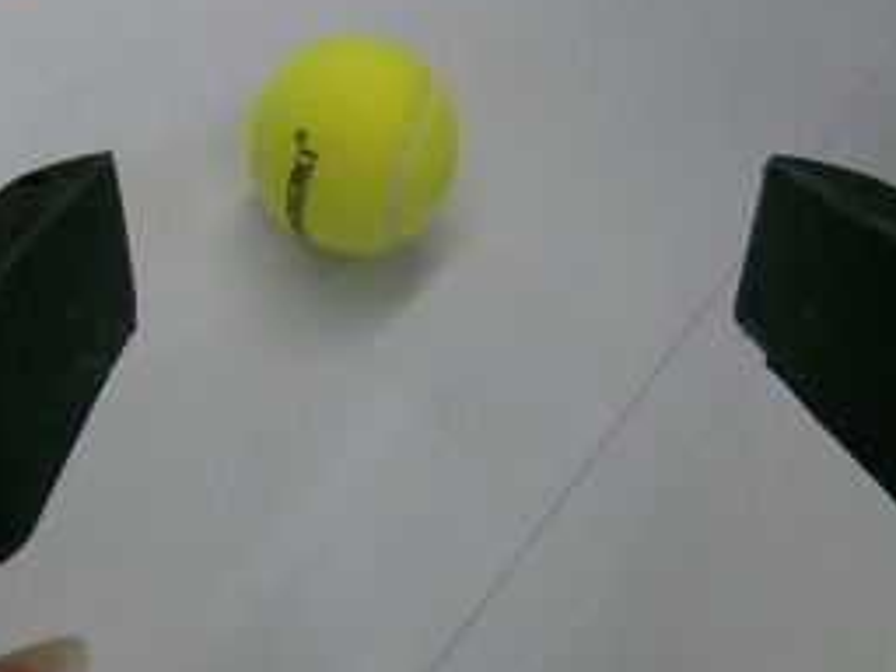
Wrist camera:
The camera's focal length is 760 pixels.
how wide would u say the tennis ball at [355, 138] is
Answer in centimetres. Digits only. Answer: 6.1
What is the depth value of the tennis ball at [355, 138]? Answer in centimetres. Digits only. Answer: 21.1
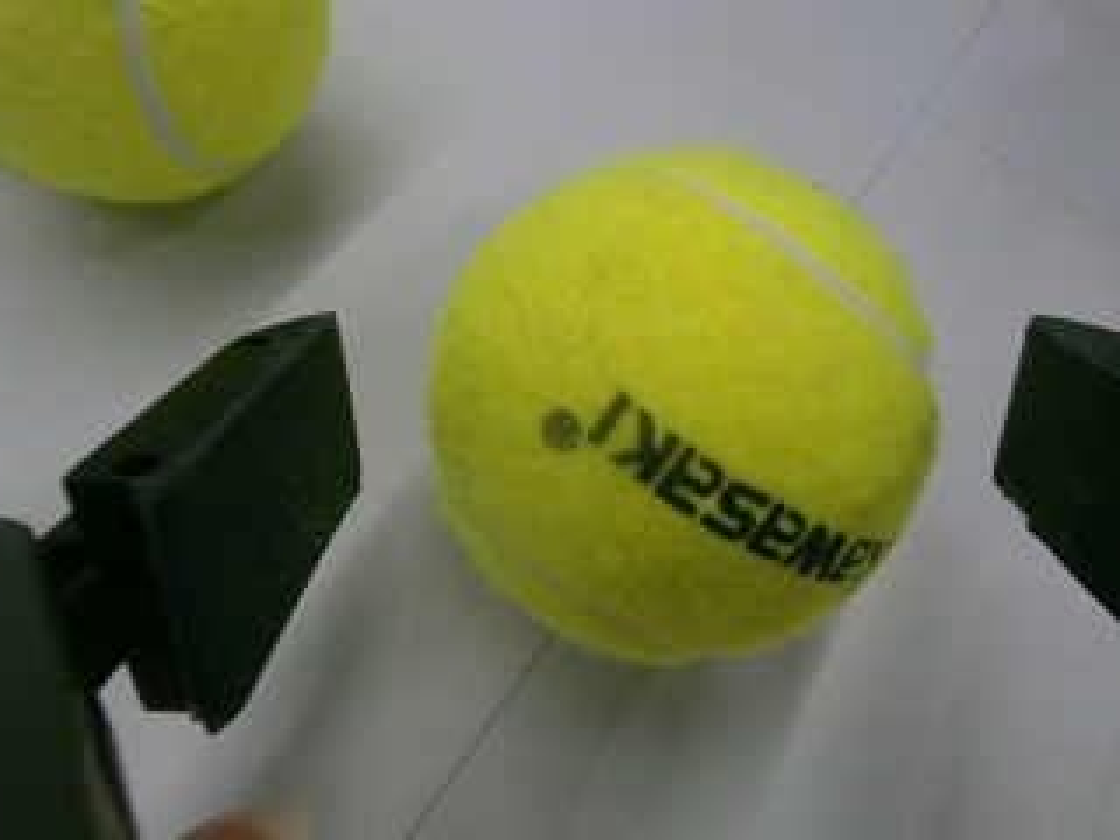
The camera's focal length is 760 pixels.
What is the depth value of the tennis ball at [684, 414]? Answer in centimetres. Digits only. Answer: 7.3
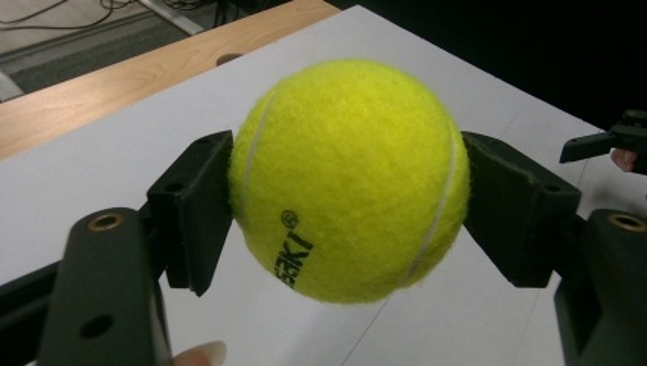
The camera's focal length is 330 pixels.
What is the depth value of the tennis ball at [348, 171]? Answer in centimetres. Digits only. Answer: 6.1
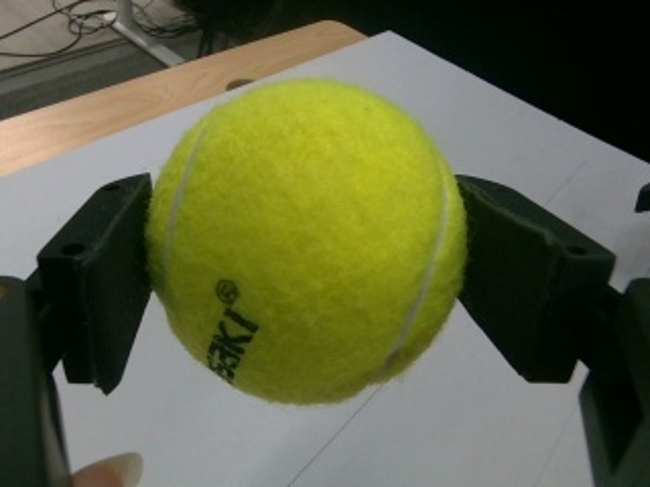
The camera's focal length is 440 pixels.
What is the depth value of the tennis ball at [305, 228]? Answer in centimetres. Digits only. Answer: 6.1
